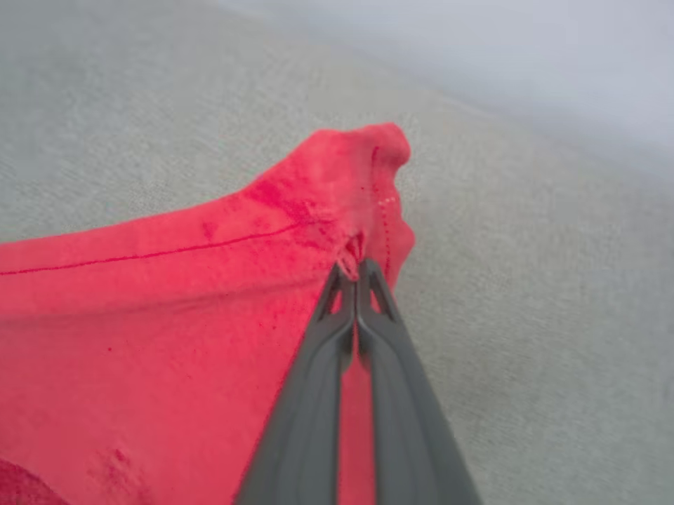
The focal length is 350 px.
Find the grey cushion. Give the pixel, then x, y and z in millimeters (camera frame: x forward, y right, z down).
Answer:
(606, 315), at (243, 200, 47)

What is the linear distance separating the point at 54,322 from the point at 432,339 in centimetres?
26.4

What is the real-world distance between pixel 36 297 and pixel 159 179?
0.396 feet

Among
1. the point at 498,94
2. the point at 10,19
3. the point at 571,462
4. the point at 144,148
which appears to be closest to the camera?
the point at 571,462

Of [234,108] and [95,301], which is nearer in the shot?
[95,301]

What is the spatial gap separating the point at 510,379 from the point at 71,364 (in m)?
0.299

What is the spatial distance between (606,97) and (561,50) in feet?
0.268

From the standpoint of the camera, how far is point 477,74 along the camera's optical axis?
0.424 metres

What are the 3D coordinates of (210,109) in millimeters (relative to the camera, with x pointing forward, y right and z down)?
(282, -102, -116)

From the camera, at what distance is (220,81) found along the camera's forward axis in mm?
292

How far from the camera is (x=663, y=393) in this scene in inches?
9.05

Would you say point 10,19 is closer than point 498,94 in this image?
Yes

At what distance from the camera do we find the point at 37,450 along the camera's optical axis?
22.3 centimetres

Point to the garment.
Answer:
[185,294]

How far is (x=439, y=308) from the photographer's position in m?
0.240

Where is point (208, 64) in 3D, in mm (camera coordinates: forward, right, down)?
(297, -110, -162)

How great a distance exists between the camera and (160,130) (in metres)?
0.275

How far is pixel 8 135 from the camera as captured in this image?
27.3cm

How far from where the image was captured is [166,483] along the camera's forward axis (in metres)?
0.215
